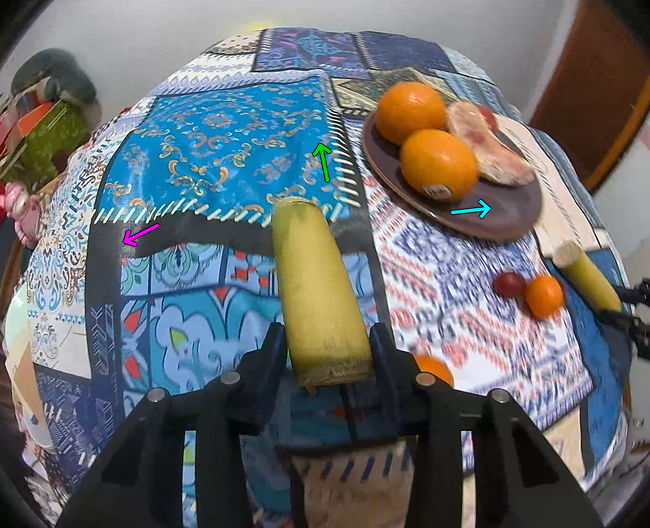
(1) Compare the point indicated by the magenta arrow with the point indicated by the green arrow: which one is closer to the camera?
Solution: point indicated by the magenta arrow
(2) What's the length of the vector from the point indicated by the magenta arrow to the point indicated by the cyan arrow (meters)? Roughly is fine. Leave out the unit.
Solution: 0.30
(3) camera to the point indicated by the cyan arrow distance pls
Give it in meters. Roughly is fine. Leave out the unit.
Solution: 0.19
